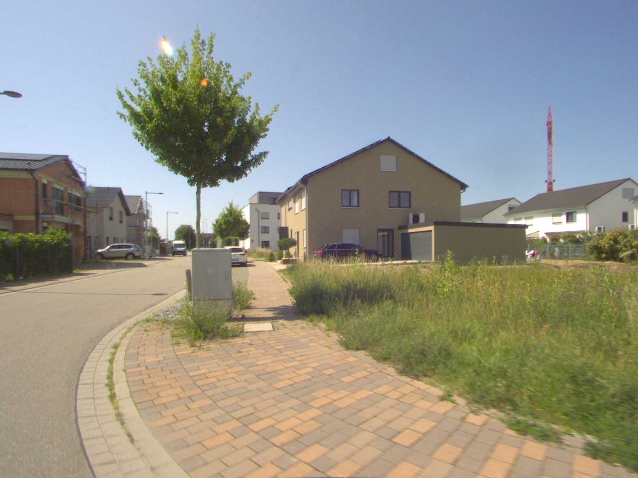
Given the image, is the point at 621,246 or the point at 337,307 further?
the point at 621,246

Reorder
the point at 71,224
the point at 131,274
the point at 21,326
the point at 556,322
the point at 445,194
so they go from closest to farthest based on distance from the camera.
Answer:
1. the point at 556,322
2. the point at 21,326
3. the point at 131,274
4. the point at 71,224
5. the point at 445,194

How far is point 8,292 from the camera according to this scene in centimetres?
1252

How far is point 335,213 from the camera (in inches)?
1164

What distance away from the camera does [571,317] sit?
5.67 m

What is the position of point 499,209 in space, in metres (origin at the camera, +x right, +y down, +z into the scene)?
(30.85, -4.79, 66.05)

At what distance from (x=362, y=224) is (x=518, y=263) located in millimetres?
11143

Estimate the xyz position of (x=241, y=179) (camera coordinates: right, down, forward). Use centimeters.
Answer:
(-193, -144, 990)

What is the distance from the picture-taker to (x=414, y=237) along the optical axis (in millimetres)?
28158

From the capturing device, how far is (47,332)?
7.05 m

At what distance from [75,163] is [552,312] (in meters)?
32.0

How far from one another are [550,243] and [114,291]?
37.4m

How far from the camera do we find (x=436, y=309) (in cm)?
694

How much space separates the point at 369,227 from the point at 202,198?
21626mm

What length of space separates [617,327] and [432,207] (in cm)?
2698

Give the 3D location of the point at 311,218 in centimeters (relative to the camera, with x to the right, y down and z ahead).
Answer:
(-51, -146, 2914)

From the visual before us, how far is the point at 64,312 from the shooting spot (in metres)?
9.09

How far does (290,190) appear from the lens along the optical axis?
33491 millimetres

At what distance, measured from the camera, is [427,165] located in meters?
31.3

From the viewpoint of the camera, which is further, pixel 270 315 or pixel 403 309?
pixel 270 315

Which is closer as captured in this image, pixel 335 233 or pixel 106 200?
pixel 335 233

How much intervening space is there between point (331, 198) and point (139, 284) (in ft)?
54.9

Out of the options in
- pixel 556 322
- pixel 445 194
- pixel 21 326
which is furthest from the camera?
pixel 445 194
